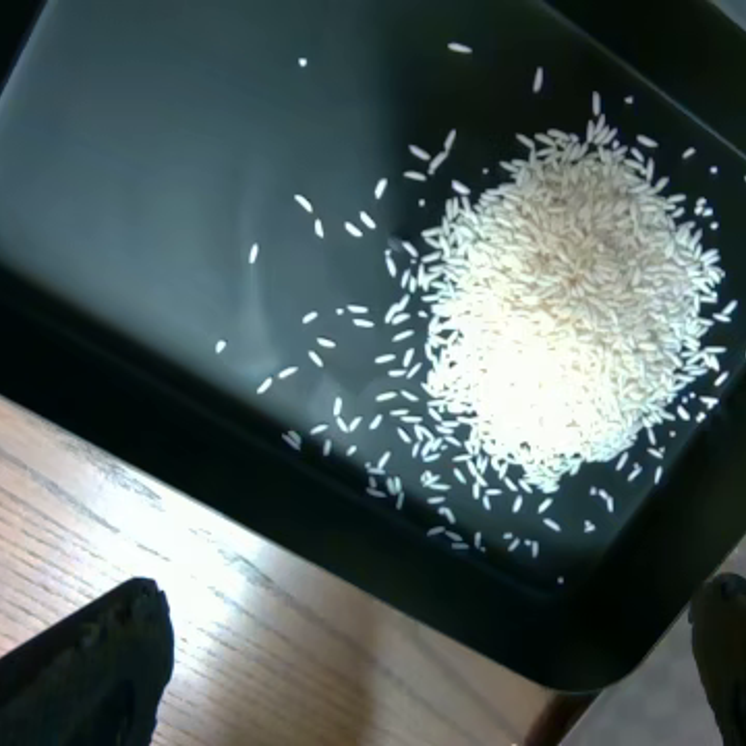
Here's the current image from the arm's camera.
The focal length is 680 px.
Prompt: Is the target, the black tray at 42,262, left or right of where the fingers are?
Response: left

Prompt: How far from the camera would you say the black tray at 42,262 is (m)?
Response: 0.210

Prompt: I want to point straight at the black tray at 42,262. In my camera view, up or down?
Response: up

